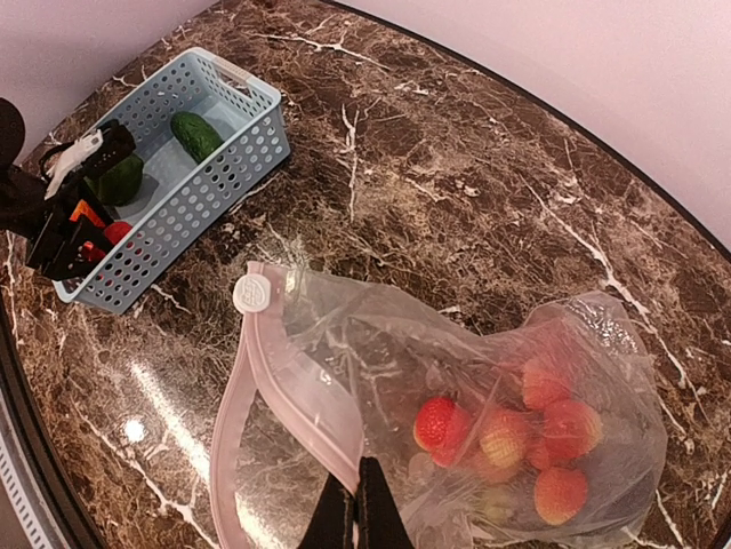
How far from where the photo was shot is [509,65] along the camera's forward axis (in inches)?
17.26

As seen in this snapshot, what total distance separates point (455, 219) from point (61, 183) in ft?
1.222

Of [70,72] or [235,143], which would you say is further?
[70,72]

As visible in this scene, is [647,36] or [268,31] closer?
[647,36]

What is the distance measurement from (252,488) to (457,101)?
0.470m

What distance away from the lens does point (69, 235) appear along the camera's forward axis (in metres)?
0.279

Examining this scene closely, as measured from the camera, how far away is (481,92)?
1.430ft

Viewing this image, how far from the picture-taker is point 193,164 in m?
0.440

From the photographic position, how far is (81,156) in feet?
0.889

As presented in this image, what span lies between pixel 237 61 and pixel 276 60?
69mm

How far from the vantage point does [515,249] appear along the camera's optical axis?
353mm

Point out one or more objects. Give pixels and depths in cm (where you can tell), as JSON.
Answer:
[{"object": "zip-top bag", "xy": [457, 356]}, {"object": "green cucumber", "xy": [197, 134], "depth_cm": 40.7}, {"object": "zipper", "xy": [299, 395]}, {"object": "green avocado", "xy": [117, 180], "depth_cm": 39.5}]

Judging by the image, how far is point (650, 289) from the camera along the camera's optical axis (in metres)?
0.319

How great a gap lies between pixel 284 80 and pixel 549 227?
1.258ft

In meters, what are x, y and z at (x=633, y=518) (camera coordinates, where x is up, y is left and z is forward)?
(-0.213, -0.244, 0.236)

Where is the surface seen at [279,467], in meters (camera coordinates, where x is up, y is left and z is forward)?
(-0.164, 0.065, 0.304)

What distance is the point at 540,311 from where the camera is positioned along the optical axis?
327 millimetres
